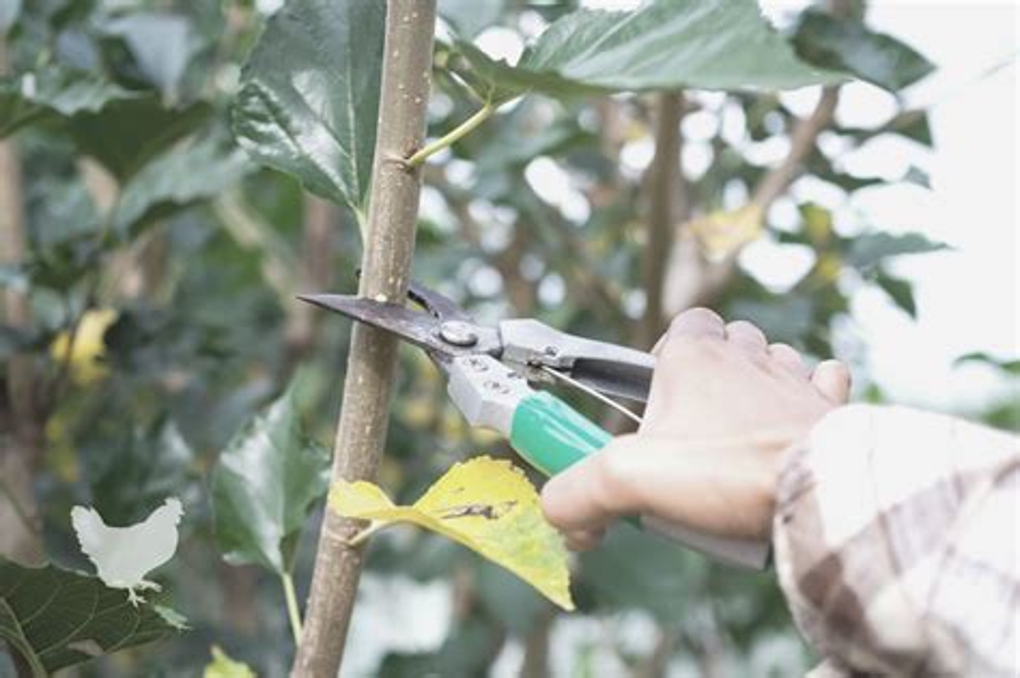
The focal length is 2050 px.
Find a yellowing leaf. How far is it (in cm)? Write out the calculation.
Position in the image: (476, 519)
Opposite edges: (336, 483), (564, 549)
Apparent size = √((564 - 336)² + (549 - 483)²) = 237 px
Actual size ≈ 8.1 cm
Depth = focal length × actual size / apparent size = 2050 × 8.1 / 237 = 70.1 cm
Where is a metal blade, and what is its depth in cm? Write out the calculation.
Position in the image: (409, 323)
Opposite edges: (300, 295), (498, 349)
Apparent size = √((498 - 300)² + (349 - 295)²) = 205 px
Actual size ≈ 7.3 cm
Depth = focal length × actual size / apparent size = 2050 × 7.3 / 205 = 73.0 cm
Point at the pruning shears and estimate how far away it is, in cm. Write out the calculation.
Position in the image: (515, 401)
Opposite edges: (300, 298), (769, 552)
Apparent size = √((769 - 300)² + (552 - 298)²) = 533 px
Actual size ≈ 19.4 cm
Depth = focal length × actual size / apparent size = 2050 × 19.4 / 533 = 74.6 cm
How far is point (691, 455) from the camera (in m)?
0.637
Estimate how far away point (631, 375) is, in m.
0.767
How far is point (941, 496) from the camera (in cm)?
62.2
